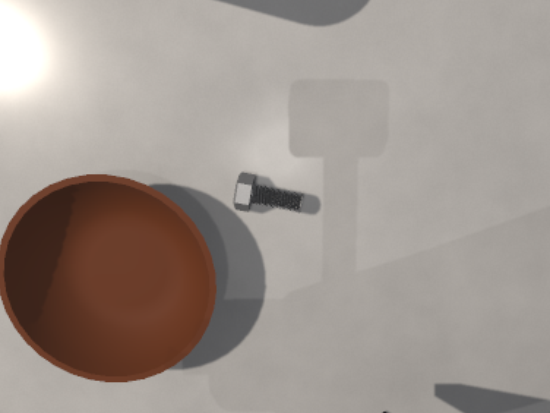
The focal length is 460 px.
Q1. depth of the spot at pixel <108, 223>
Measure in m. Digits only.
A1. 0.229

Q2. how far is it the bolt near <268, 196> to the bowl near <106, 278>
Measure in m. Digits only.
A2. 0.091

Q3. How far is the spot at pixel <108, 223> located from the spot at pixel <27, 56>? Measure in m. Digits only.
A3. 0.083

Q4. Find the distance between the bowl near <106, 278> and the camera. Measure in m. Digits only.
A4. 0.233

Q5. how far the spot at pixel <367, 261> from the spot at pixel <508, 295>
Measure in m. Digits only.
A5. 0.075

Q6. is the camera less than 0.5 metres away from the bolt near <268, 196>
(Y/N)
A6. Y

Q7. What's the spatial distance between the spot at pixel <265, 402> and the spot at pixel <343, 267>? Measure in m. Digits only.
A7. 0.085

